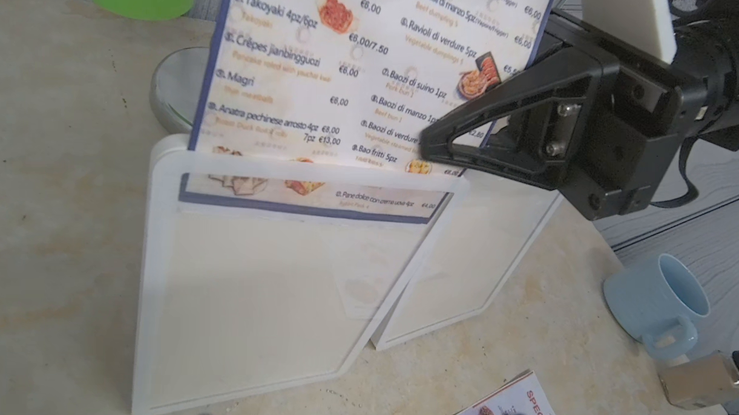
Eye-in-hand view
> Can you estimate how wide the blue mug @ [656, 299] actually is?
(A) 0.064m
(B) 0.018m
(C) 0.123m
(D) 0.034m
C
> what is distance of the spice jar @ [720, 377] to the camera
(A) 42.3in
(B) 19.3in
B
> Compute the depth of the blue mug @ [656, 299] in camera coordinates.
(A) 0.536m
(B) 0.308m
A
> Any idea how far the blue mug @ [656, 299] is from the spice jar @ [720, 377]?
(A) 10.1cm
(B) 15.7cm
A
